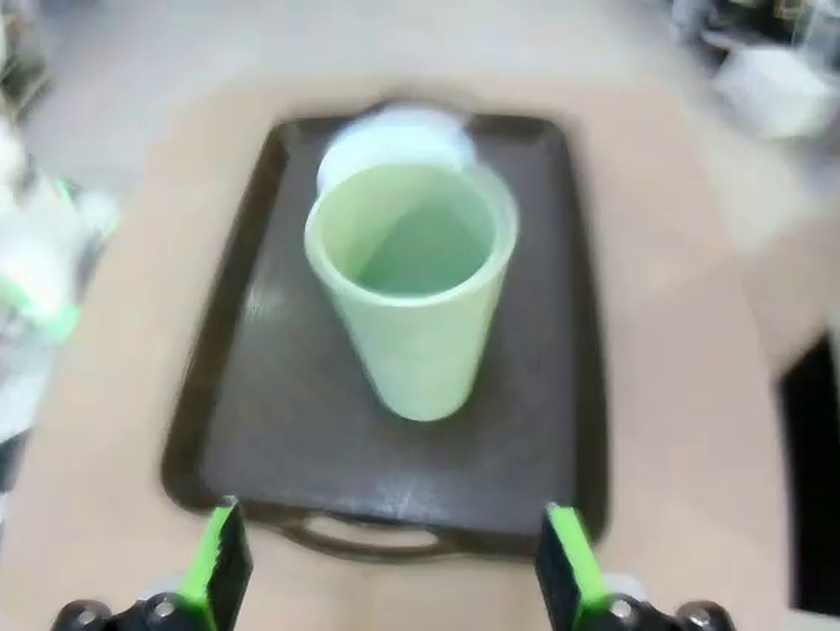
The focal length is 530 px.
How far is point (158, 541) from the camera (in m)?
0.333
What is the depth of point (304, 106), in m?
0.509
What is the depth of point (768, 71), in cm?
136.9
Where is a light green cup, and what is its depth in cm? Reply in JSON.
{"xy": [410, 243], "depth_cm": 28.6}
